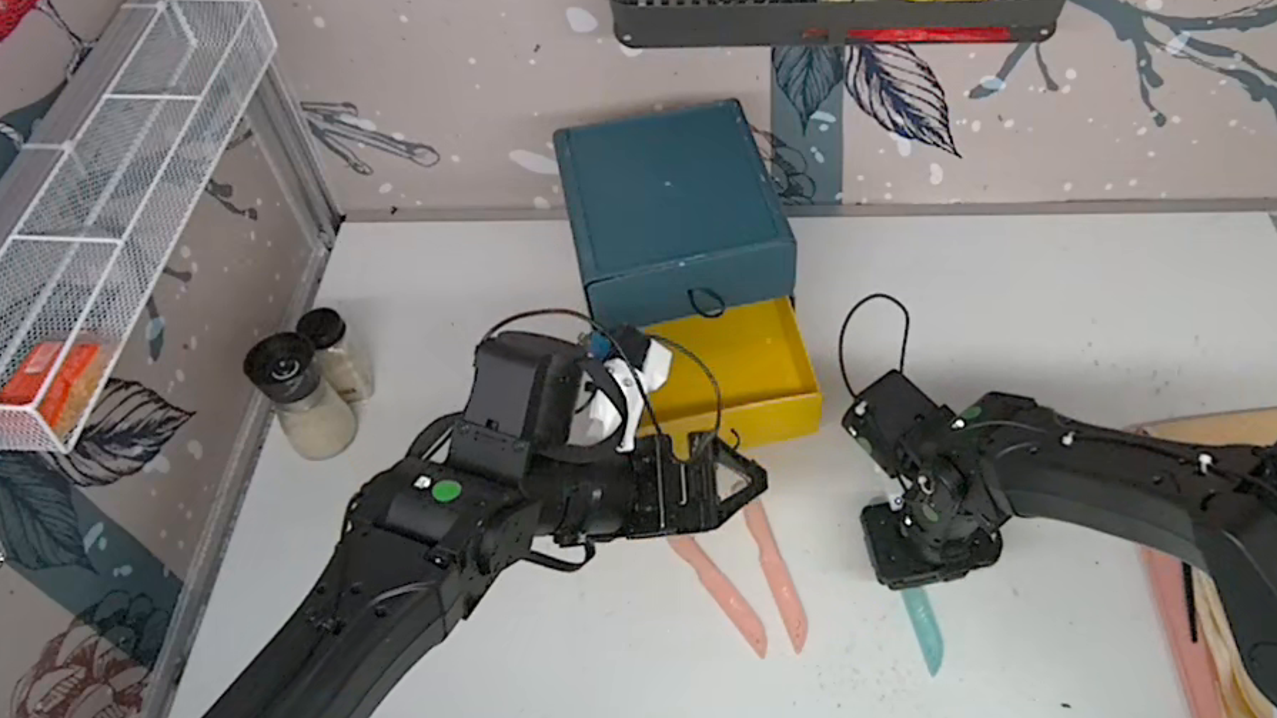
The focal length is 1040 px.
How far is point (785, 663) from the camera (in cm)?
88.9
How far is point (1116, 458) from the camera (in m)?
0.606
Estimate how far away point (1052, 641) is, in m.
0.898
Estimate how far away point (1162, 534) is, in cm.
56.7
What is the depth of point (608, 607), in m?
0.915
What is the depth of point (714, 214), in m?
0.925
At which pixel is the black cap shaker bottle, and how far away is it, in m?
(316, 423), 0.985 m
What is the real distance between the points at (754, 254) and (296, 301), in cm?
62.5
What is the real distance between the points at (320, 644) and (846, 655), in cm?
51.3
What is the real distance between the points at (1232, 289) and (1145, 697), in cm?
49.1
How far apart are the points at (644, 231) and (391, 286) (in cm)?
41.1
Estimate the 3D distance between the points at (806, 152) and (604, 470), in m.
0.644
